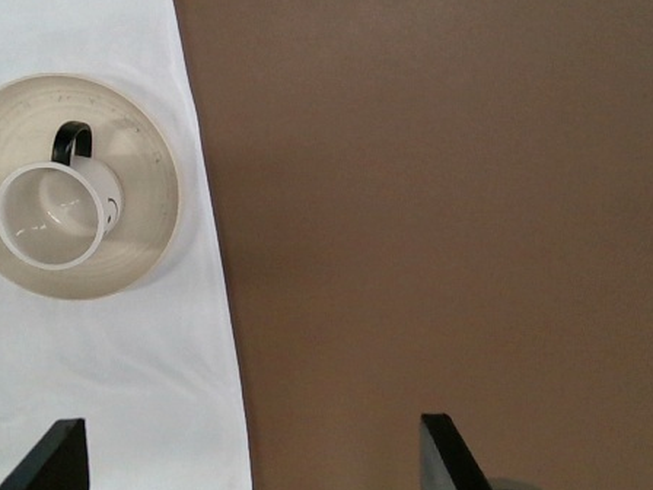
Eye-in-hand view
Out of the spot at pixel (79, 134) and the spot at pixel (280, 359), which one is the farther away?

The spot at pixel (280, 359).

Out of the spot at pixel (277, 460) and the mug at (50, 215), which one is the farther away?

The spot at pixel (277, 460).

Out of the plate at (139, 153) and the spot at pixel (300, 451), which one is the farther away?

The spot at pixel (300, 451).

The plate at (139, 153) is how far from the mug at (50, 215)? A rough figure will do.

Around 0.11 meters.

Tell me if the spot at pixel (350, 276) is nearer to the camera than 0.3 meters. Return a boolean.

False

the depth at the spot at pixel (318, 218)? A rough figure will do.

Around 0.59 meters.

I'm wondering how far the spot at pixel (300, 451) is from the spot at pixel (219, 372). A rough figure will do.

Around 0.14 meters.

